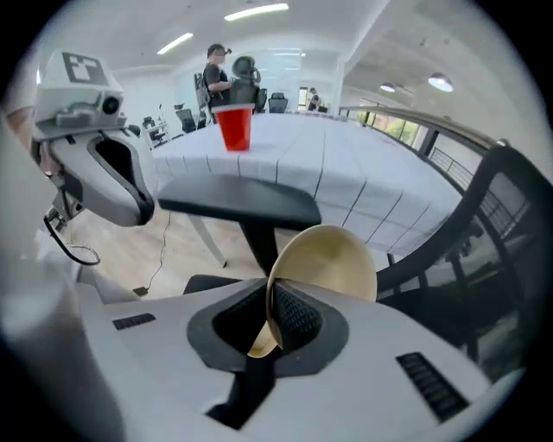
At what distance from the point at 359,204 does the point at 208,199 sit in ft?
0.795

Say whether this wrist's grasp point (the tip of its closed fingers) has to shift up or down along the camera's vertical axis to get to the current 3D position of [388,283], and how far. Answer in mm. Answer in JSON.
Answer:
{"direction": "down", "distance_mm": 87}

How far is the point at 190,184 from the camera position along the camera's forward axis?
0.682ft

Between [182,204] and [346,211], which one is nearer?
[182,204]

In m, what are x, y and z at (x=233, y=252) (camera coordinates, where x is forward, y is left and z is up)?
(0.960, 0.301, -0.272)

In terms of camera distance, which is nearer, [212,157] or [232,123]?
[232,123]

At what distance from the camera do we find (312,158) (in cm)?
21.6

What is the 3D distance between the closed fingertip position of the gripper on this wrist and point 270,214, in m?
0.085

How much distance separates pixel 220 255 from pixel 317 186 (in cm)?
81.2

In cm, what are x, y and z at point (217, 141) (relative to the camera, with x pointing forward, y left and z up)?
(30.1, 14.6, 20.0)

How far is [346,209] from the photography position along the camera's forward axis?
21.4cm

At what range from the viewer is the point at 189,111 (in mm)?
2838

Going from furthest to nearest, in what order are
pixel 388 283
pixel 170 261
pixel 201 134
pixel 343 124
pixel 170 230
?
pixel 170 230
pixel 170 261
pixel 343 124
pixel 201 134
pixel 388 283

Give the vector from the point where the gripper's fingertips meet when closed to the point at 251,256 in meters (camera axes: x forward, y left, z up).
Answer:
(0.839, 0.158, -0.245)

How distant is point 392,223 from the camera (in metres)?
0.197

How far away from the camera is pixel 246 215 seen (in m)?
0.170

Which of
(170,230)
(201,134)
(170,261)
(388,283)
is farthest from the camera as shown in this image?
(170,230)

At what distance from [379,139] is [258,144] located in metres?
0.645

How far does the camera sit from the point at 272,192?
0.656 ft

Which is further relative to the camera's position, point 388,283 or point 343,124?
point 343,124

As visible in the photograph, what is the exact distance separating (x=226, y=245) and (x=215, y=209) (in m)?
0.909

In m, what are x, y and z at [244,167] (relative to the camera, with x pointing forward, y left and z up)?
(0.218, 0.051, 0.086)

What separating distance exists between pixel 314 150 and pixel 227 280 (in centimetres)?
40.8

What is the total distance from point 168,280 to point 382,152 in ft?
4.483

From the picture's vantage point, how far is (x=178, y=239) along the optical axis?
1.001 metres

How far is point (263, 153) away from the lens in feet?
0.742

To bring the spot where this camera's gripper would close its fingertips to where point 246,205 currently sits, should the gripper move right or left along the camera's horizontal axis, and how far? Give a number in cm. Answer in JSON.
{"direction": "left", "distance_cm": 2.9}
